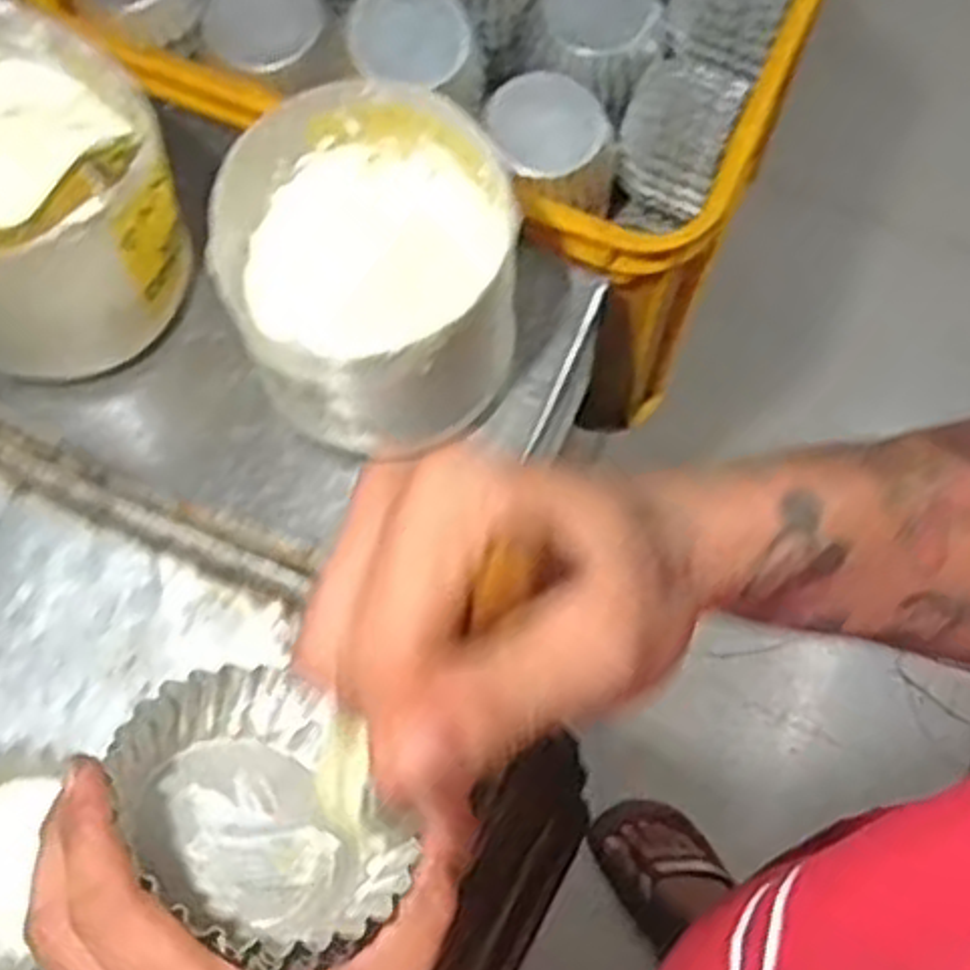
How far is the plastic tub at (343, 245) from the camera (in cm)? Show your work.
Edge pixels: (363, 77), (363, 456)
Real span ≈ 22.3 cm
Span in pixels = 456 - 77 = 379 px
Focal length ≈ 1160 px
Depth = focal length × real span / span in pixels = 1160 × 22.3 / 379 = 68.3 cm
